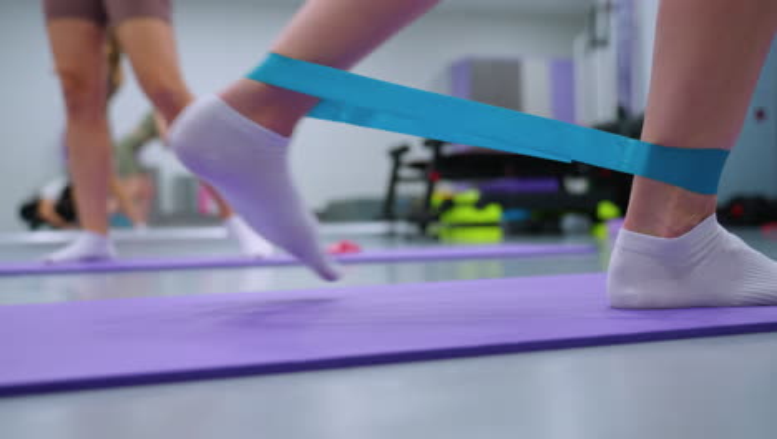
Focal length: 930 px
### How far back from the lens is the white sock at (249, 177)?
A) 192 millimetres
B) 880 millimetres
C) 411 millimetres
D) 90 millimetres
B

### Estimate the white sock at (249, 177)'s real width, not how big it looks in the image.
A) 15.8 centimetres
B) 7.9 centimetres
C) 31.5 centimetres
B

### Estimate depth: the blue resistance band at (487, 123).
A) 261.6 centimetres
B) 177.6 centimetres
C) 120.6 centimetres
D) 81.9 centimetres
D

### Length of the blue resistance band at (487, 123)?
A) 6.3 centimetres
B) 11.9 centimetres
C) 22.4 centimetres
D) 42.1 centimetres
D

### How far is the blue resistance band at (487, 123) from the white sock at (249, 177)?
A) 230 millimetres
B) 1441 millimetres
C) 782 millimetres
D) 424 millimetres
A

